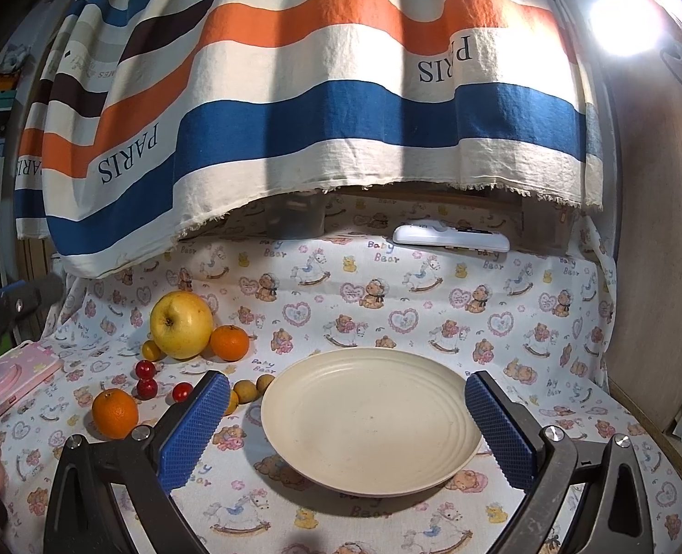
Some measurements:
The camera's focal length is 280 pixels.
the surface at <496, 472>/the surface at <415, 85> farther from lens ... The surface at <415, 85>.
depth reading for the surface at <337, 313> ... 342 mm.
distance camera to the surface at <535, 373> ... 288 mm.
depth of the surface at <270, 104> ... 262 mm.
